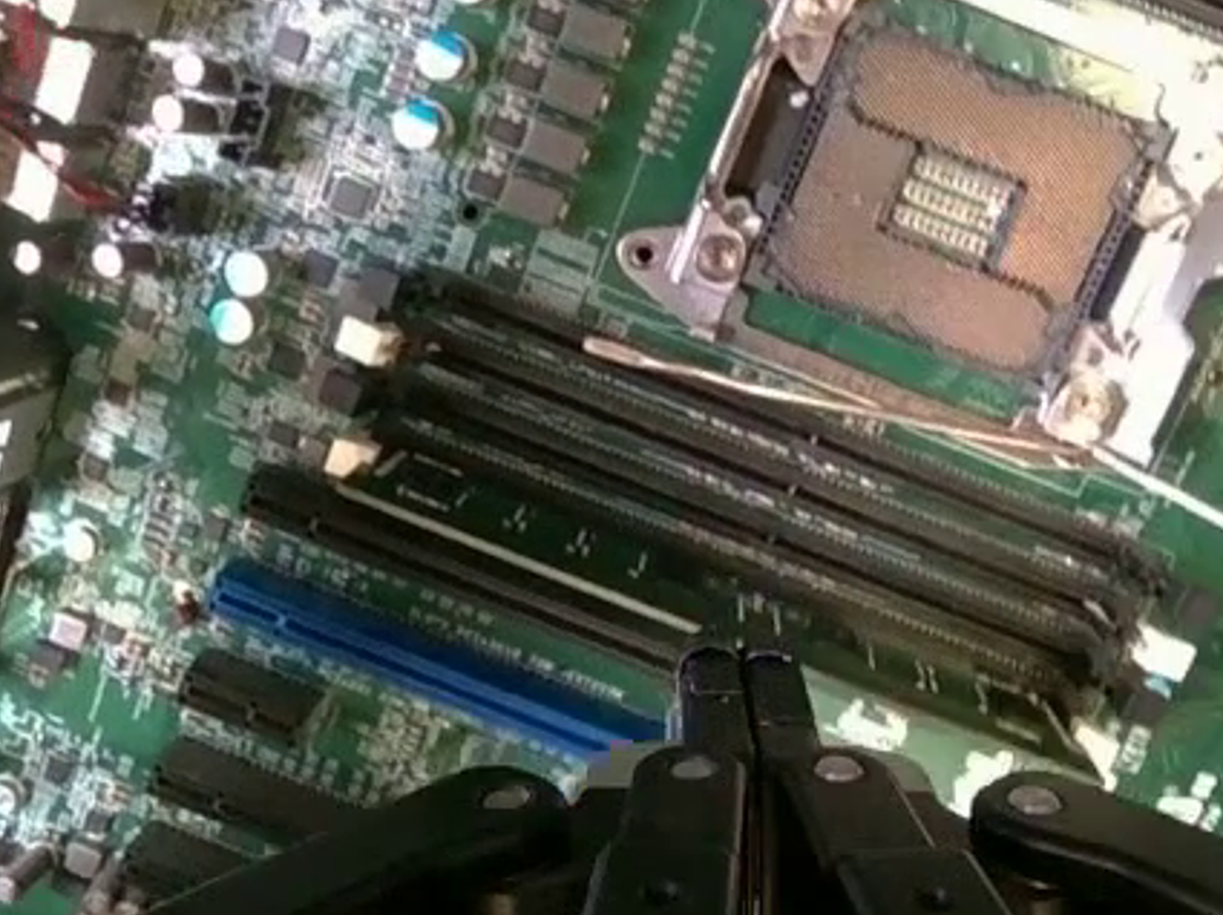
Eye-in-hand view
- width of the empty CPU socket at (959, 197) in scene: 58 mm
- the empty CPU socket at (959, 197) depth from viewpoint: 200 mm
